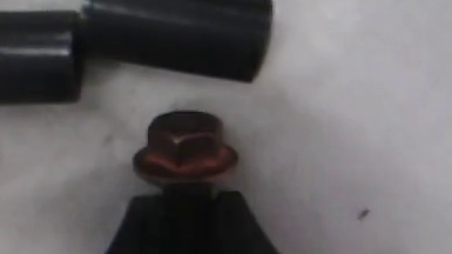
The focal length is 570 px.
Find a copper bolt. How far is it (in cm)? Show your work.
Position in the image: (186, 152)
Edges: (140, 149), (228, 143)
Apparent size = √((228 - 140)² + (149 - 143)²) = 88 px
Actual size ≈ 1.6 cm
Depth = focal length × actual size / apparent size = 570 × 1.6 / 88 = 10.4 cm
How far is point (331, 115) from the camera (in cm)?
10.6
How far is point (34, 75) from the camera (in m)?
0.087
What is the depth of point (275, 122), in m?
0.106
